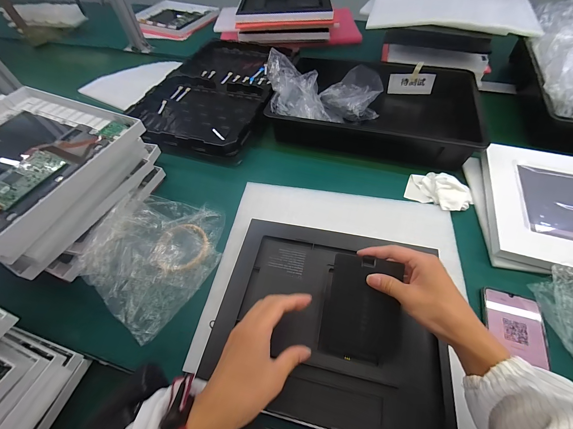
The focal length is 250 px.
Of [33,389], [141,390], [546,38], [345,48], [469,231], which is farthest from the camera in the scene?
[345,48]

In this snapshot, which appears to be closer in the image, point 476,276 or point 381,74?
point 476,276

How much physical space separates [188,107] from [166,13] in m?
0.809

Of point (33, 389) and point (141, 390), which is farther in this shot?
point (33, 389)

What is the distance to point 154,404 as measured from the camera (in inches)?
8.86

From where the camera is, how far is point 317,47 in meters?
0.782

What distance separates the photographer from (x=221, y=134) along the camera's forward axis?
56.2 cm

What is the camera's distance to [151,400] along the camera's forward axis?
0.229 m

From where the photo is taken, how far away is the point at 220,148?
51.1 cm

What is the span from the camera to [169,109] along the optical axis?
2.061 feet

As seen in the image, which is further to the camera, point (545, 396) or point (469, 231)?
point (469, 231)

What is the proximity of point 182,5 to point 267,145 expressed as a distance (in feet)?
3.066

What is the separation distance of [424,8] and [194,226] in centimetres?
66.1

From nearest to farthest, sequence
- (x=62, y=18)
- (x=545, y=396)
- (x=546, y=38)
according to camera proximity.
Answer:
1. (x=545, y=396)
2. (x=546, y=38)
3. (x=62, y=18)

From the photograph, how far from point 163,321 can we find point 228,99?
532 millimetres

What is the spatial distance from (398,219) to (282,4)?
0.774 metres

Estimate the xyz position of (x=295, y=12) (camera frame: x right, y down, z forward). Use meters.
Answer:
(0.027, -0.609, 0.763)

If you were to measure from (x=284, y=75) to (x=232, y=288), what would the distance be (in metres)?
0.470

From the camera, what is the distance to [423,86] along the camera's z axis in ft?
2.076

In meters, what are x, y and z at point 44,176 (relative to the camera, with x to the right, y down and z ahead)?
(-0.336, -0.053, 0.352)

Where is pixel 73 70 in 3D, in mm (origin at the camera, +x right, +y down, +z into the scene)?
(-725, -490, 862)

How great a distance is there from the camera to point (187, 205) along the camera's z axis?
471mm

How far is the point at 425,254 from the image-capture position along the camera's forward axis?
28.0cm
